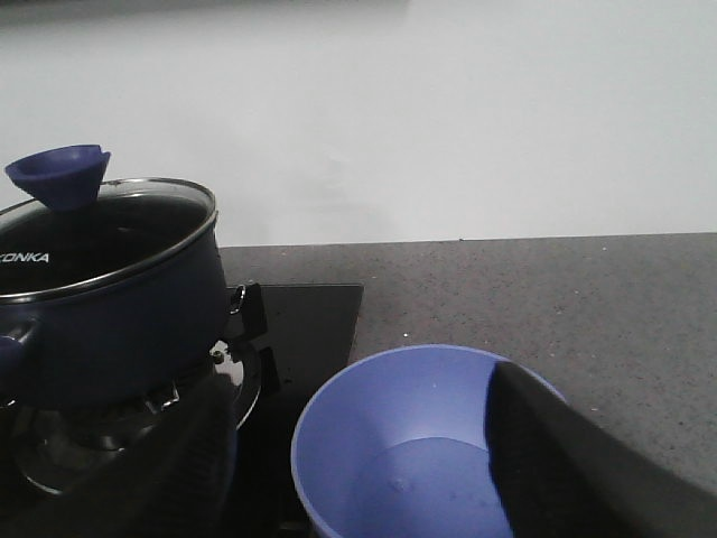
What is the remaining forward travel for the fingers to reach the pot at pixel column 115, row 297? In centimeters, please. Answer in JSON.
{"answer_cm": 18.0}

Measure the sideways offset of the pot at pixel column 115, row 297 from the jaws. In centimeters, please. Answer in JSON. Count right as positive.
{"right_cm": -13.4}

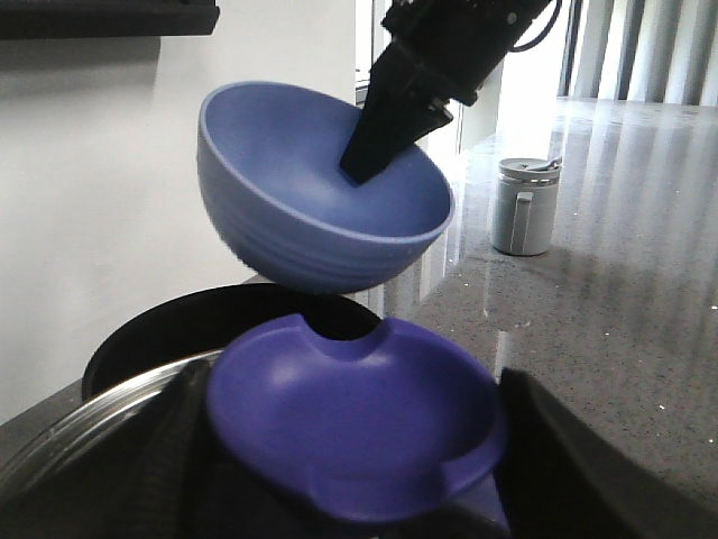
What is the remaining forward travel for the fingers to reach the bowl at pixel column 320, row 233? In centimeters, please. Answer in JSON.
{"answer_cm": 13.2}

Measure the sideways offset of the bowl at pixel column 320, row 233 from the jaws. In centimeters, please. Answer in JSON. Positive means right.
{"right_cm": -1.5}

